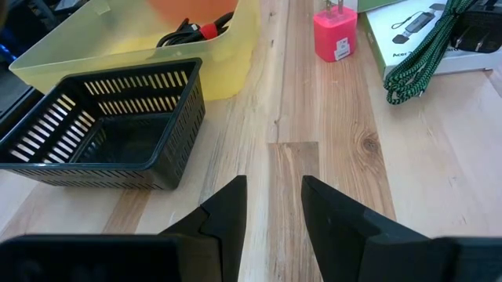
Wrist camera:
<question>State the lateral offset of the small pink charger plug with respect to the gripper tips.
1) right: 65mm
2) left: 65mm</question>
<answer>1</answer>
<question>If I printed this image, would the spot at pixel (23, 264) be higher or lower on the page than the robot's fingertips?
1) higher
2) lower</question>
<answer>2</answer>
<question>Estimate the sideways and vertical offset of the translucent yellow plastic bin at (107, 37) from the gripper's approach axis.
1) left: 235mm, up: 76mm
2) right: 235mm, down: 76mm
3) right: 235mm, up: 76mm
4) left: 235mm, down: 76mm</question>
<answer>1</answer>
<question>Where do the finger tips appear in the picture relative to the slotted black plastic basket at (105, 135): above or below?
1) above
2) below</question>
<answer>2</answer>
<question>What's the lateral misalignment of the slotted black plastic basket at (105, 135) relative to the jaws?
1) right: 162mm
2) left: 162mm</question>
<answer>2</answer>
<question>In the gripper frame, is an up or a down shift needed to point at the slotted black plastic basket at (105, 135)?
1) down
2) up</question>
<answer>1</answer>
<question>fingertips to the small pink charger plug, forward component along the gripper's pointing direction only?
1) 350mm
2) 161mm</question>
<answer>2</answer>
